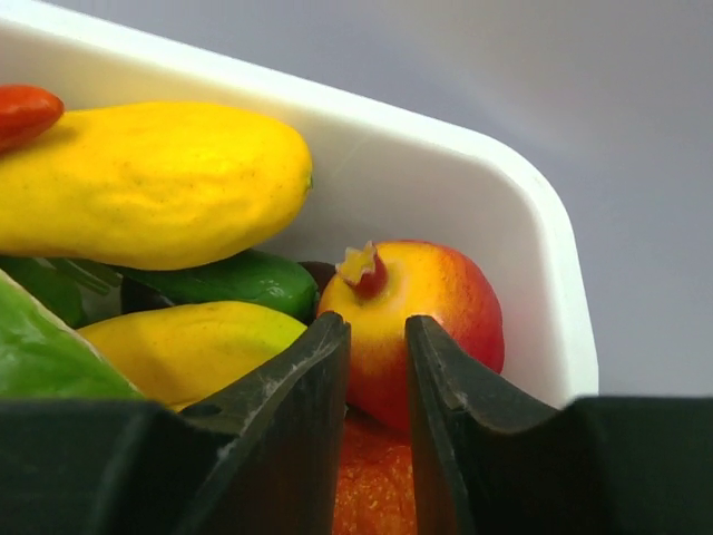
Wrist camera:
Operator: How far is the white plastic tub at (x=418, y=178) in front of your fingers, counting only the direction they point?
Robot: The approach depth from the fingertips to the white plastic tub at (x=418, y=178) is about 7.6 cm.
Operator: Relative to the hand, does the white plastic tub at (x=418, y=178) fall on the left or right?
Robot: Relative to the gripper, the white plastic tub at (x=418, y=178) is on the right.
